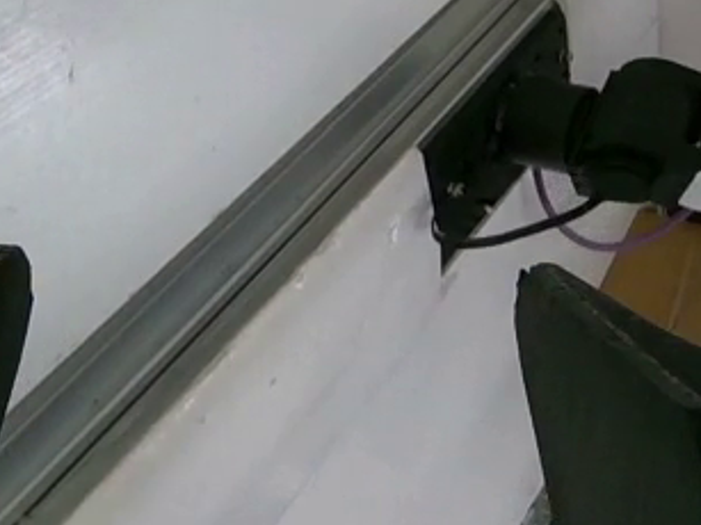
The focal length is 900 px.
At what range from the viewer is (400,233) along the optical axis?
0.580 meters

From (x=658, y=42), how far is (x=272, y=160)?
0.558 meters

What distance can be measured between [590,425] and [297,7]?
0.370 meters

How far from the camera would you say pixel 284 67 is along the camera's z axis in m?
0.452

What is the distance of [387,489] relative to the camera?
26.50 inches

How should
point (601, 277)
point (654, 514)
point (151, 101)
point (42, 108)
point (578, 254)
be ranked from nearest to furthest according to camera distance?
point (654, 514) → point (42, 108) → point (151, 101) → point (578, 254) → point (601, 277)

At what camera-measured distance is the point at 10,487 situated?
15.33 inches

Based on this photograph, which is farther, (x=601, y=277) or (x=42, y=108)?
(x=601, y=277)

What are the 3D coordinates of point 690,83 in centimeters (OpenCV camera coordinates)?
(20.7, -11.0, 54.8)

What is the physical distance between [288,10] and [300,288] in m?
0.155

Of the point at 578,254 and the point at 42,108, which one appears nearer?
the point at 42,108

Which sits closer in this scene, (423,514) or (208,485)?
(208,485)

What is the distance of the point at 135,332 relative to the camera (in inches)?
16.64

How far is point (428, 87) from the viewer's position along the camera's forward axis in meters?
0.580

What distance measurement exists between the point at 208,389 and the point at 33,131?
17.5 cm

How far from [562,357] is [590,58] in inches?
26.48

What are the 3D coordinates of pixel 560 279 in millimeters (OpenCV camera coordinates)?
(30, 2, 131)

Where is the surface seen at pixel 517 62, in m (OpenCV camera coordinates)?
(0.119, -0.144, 0.640)

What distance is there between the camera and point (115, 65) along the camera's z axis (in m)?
0.364

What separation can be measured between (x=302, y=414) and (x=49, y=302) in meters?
0.212

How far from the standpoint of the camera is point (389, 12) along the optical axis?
0.513 m

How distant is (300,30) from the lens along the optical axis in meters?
0.454

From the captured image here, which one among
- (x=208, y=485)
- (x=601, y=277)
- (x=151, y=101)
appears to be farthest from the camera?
(x=601, y=277)
